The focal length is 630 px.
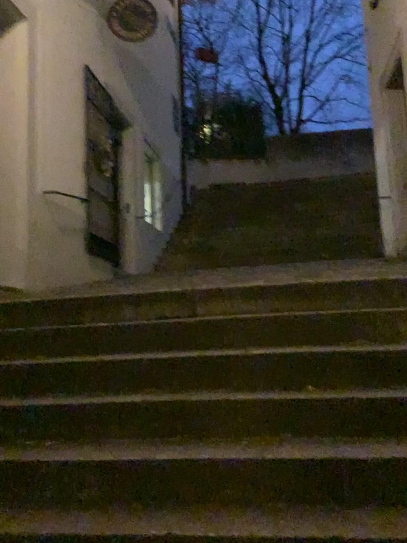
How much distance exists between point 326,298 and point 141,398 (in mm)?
1159

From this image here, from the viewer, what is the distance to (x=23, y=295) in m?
3.74

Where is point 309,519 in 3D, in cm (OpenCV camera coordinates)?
(32, 76, 199)

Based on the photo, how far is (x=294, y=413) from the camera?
2.50m

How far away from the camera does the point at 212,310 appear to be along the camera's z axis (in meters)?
3.36

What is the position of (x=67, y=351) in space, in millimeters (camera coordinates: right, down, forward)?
(-671, 396, 3132)

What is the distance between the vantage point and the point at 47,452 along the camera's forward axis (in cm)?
244

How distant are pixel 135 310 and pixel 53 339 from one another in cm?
46

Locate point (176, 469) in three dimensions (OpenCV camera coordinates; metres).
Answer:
(-0.10, 0.71, 2.31)

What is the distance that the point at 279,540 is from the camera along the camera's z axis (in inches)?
76.0

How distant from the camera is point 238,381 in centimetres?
279

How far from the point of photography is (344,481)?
7.10ft

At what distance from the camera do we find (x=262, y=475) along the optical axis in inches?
88.3

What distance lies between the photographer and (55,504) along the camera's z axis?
2.23m
